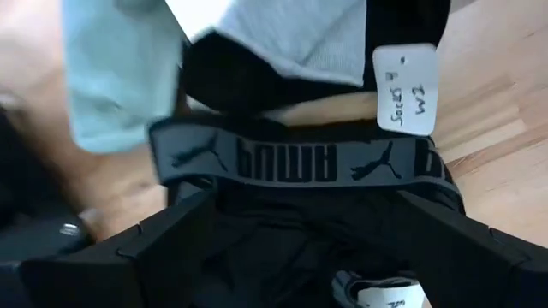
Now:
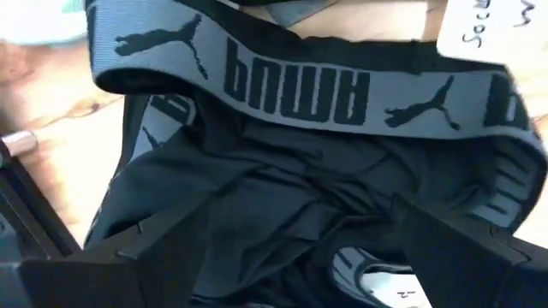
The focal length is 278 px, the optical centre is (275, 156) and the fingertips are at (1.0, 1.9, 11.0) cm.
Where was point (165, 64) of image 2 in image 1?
[200, 168]
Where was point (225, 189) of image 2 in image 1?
[244, 238]
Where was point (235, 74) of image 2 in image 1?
[244, 160]
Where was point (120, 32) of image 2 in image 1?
[172, 153]
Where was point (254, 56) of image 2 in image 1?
[255, 143]
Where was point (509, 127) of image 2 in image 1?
[428, 176]
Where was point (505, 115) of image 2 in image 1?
[425, 167]
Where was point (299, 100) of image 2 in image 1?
[289, 169]
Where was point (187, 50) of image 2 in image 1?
[212, 155]
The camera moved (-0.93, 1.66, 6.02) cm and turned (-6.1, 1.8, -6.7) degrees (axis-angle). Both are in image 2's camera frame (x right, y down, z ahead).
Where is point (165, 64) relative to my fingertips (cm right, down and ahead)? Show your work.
In image 1: (200, 168)
Lens distortion: small
Without the rotation = (200, 168) rotated by (6.1, -1.8, 6.7) degrees = (191, 129)
Parallax in y = 129 - 64 = 65 px
Pixels from centre = 129 - 156 = -27 px
Depth = (focal length · move down - pixels from centre · move ahead) / parallax = (278 · 1.66 - (-27) · 6.02) / 65 = (461.48 - (-162.54)) / 65 = 624.02 / 65 = 9.6 cm
Right of the camera = (x - centre x) · depth / focal length = (165 - 275) · 9.6 / 278 = -3.8 cm
Down from the camera = (y - centre y) · depth / focal length = (64 - 156) · 9.6 / 278 = -3.2 cm
From the fingertips = (right, down, depth) - fingertips = (-3.8, -3.2, 9.6) - (1.0, 1.9, 11.0) = (-4.8, -5.1, -1.4) cm
Between the fingers? no
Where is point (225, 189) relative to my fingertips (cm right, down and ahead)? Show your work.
In image 1: (244, 238)
Lens distortion: small
Without the rotation = (244, 238) rotated by (6.1, -1.8, 6.7) degrees = (229, 202)
Parallax in y = 202 - 189 = 13 px
Pixels from centre = 202 - 156 = 46 px
Depth = (focal length · move down - pixels from centre · move ahead) / parallax = (278 · 1.66 - 46 · 6.02) / 13 = (461.48 - 276.92) / 13 = 184.56 / 13 = 14.2 cm
Right of the camera = (x - centre x) · depth / focal length = (225 - 275) · 14.2 / 278 = -2.6 cm
Down from the camera = (y - centre y) · depth / focal length = (189 - 156) · 14.2 / 278 = 1.7 cm
From the fingertips = (right, down, depth) - fingertips = (-2.6, 1.7, 14.2) - (1.0, 1.9, 11.0) = (-3.6, -0.2, 3.2) cm
Between the fingers? no
